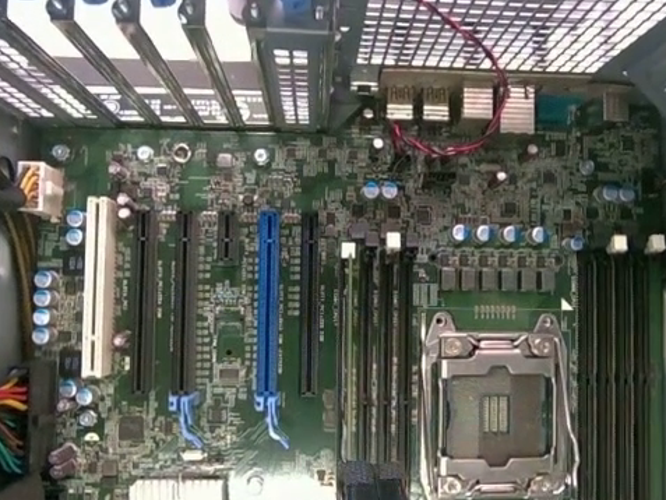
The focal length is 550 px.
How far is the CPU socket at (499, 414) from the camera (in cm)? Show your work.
Physical size ≈ 8.4 cm
Opposite edges: (499, 333), (499, 497)
Apparent size = 497 - 333 = 164 px
Depth = focal length * physical size / apparent size = 550 * 8.4 / 164 = 28.2 cm
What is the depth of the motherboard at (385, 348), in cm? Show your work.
Physical size ≈ 31.0 cm
Opposite edges: (57, 363), (660, 337)
Apparent size = sqrt((660 - 57)^2 + (363 - 337)^2) = 604 px
Depth = focal length * physical size / apparent size = 550 * 31.0 / 604 = 28.2 cm
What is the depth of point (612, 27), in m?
0.212
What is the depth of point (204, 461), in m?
0.275
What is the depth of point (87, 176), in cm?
27.8
